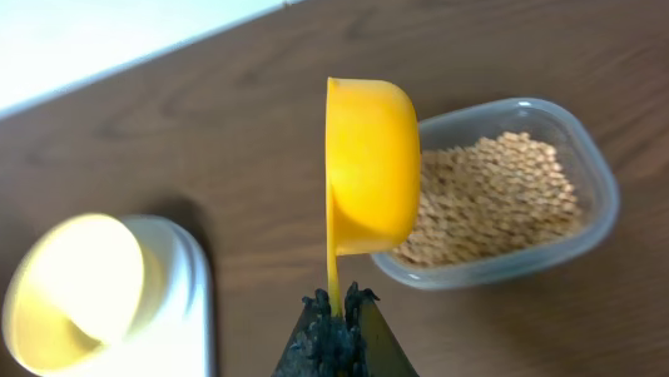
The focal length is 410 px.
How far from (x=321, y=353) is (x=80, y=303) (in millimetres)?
353

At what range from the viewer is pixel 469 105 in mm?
385

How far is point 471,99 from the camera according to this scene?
0.388 meters

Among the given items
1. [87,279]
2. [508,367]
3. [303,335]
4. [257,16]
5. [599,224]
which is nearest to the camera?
[303,335]

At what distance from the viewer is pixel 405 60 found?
43.0 centimetres

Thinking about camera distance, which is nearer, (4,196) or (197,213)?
(197,213)

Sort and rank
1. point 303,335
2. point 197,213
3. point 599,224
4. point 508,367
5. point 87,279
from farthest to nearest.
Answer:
point 197,213
point 87,279
point 508,367
point 599,224
point 303,335

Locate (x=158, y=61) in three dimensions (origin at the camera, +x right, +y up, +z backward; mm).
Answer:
(-234, 168, -534)

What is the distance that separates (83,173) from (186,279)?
243mm

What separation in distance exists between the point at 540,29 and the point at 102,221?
441 mm

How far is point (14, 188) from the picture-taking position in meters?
0.498

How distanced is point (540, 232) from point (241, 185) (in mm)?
272

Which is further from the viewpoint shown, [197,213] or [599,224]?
[197,213]

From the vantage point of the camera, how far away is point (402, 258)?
0.273 meters

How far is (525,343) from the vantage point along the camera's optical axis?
0.287m

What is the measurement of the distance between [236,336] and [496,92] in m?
0.323

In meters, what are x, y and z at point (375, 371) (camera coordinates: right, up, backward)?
(0.006, -0.028, -0.063)

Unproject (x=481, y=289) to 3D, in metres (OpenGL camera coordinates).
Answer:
(0.112, -0.077, -0.310)

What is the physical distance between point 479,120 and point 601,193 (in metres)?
0.093

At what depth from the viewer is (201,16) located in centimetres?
50.0

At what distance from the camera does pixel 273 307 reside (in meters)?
0.346

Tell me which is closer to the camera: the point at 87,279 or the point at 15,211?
the point at 87,279

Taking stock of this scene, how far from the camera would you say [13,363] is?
15.20 inches
